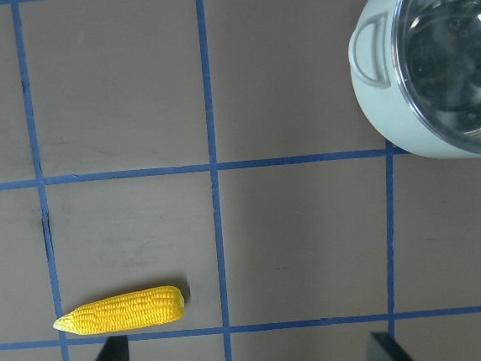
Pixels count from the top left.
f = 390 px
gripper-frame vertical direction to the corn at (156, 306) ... down
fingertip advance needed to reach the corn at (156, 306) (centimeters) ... 34.0
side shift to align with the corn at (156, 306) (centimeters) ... left 8.8
